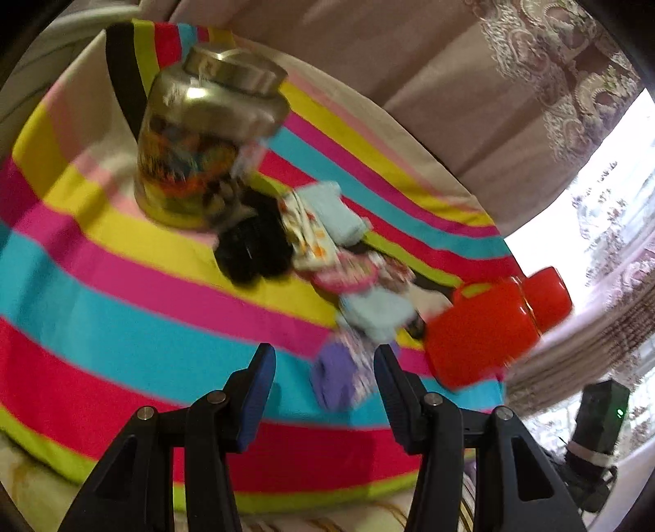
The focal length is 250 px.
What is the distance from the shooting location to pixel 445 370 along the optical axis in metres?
0.315

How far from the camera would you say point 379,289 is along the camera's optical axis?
0.856 feet

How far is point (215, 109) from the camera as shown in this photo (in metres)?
0.139

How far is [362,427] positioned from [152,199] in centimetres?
30.8

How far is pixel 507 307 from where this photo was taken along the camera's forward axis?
0.853 feet

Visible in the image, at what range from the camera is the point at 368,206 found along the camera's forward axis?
499 mm

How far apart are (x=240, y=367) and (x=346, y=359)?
0.090 meters

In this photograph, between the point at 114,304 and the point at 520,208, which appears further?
the point at 520,208

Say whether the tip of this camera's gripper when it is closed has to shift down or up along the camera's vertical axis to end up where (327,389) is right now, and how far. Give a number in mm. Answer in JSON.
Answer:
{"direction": "down", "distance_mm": 57}

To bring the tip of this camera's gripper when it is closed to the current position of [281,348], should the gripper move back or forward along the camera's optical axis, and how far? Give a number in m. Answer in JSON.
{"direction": "forward", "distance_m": 0.096}

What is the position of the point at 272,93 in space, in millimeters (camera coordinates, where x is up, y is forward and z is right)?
(163, 171, -44)

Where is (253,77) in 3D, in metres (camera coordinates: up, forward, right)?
(0.156, 0.140, -0.053)

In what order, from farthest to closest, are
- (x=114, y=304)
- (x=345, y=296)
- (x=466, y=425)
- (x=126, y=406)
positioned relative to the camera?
1. (x=345, y=296)
2. (x=114, y=304)
3. (x=126, y=406)
4. (x=466, y=425)

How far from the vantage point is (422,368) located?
0.325m

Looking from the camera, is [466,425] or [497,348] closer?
[466,425]

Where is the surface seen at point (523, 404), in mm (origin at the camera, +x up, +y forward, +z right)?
(-901, 1257, 1478)

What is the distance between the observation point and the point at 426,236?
57.8cm

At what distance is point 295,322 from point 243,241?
0.313 ft

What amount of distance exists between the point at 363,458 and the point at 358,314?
0.149m

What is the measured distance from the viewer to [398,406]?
0.080 meters

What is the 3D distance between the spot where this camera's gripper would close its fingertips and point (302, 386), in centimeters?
10.8

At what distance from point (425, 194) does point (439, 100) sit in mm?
246

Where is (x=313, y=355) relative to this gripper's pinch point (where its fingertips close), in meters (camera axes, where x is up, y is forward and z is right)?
(-0.038, 0.111, -0.010)

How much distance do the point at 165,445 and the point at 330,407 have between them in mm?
168

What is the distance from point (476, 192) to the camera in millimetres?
593

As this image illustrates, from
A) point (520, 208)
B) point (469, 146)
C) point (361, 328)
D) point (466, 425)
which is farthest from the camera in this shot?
point (520, 208)
